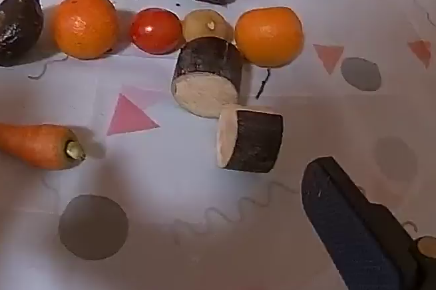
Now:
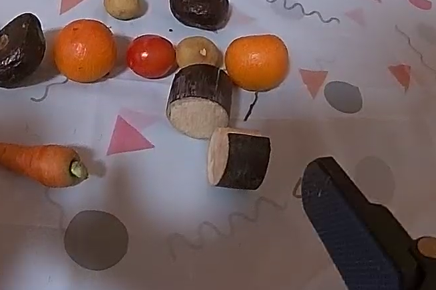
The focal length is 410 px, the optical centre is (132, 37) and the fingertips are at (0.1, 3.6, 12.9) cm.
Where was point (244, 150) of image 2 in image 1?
[254, 129]
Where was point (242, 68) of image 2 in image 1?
[253, 42]
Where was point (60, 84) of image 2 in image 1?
[60, 61]
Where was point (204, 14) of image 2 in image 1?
out of view
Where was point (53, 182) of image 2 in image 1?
[48, 164]
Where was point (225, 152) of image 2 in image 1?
[234, 131]
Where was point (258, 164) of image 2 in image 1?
[270, 144]
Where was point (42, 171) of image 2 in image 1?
[35, 152]
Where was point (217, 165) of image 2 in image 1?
[226, 145]
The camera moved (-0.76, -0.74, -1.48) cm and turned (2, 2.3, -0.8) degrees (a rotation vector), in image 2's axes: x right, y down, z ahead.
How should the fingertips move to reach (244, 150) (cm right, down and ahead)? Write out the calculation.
Match in image 1: (254, 129)
Lens distortion: small
Without the rotation = (254, 129) rotated by (-2, -2.3, 0.8) degrees = (236, 145)
Disparity in x = 236 − 244 = -8 px, too small to triangulate
Estimated depth ≈ 18.5 cm
Right of the camera ≈ 5.3 cm
Down from the camera ≈ 5.4 cm
From the fingertips = (right, down, depth) − fingertips = (5.3, 5.4, 18.5) − (0.1, 3.6, 12.9) = (5.2, 1.8, 5.6) cm
Is that point where the fingertips would close? no
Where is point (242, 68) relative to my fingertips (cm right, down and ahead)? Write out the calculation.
Match in image 1: (253, 42)
Lens distortion: too large to triangulate
Estimated depth ≈ 24.3 cm
Right of the camera ≈ 6.7 cm
Down from the camera ≈ 1.9 cm
From the fingertips = (right, down, depth) − fingertips = (6.7, 1.9, 24.3) − (0.1, 3.6, 12.9) = (6.6, -1.7, 11.4) cm
Is that point where the fingertips would close? no
